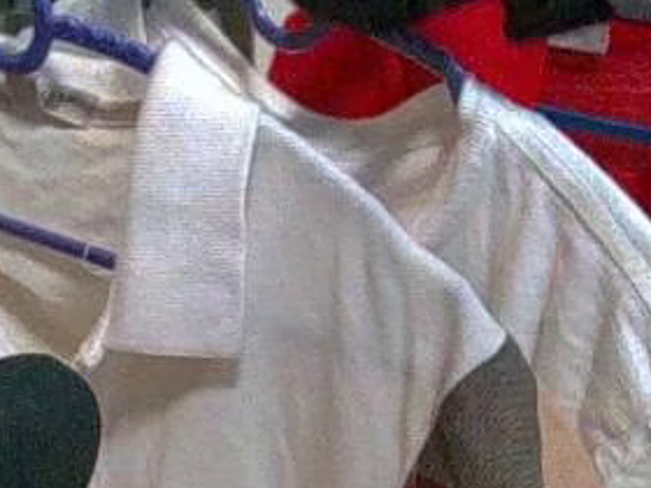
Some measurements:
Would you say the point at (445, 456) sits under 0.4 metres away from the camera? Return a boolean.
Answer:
True
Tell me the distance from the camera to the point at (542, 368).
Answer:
~0.320 metres
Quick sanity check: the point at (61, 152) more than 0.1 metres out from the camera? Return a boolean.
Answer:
True
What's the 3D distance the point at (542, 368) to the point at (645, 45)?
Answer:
~0.157 metres
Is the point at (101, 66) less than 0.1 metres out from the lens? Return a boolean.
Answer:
False
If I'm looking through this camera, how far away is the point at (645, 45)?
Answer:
~0.399 metres
